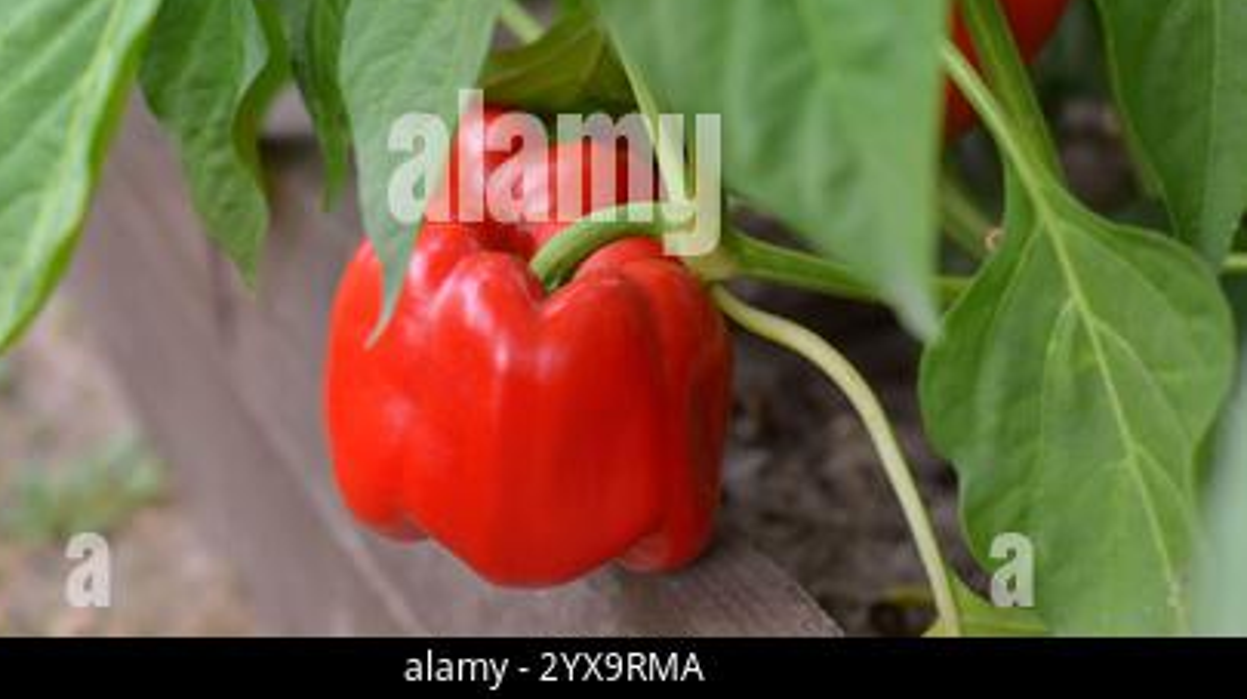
Could you tell me whether the ripe red pepper at (531,398) would fit into a gap 0.15 meters wide?
[1] Yes
[2] No
Answer: 1
Between the ripe red pepper at (531,398) and the green stem at (875,432), what's the distance?
[1] 0.03 meters
[2] 0.07 meters
Answer: 2
How far does the ripe red pepper at (531,398) lie from the point of view of this shot?
[1] 1.33 meters
[2] 0.65 meters
[3] 0.15 meters
[4] 0.31 meters
Answer: 2
